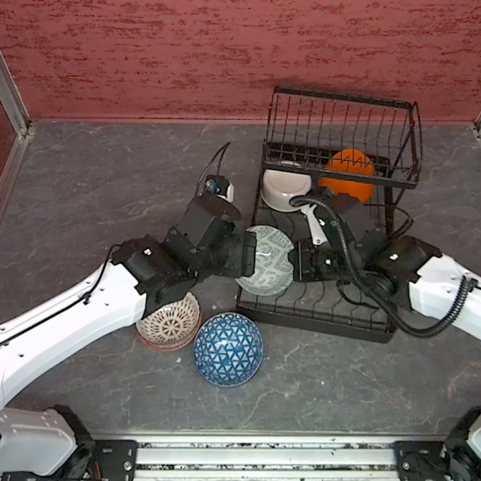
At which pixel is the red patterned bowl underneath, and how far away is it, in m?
(156, 346), 0.811 m
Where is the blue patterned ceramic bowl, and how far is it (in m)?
(228, 348), 0.846 m
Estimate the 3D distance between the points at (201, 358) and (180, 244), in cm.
30.9
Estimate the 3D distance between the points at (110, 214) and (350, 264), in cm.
60.0
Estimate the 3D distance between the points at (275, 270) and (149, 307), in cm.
34.8
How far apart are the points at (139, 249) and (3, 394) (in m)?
0.198
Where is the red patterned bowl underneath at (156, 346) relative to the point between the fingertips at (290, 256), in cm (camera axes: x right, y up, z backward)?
-22.8, -14.4, 3.2
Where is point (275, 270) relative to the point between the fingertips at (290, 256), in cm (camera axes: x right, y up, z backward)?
-2.4, -2.8, -1.8
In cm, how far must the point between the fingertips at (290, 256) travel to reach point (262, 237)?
6.0
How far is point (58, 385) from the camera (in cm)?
83.3
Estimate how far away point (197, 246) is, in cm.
59.9
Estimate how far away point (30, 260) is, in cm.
99.4
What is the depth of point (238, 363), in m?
0.827
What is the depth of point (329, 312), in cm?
89.7
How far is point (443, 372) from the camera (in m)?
0.852
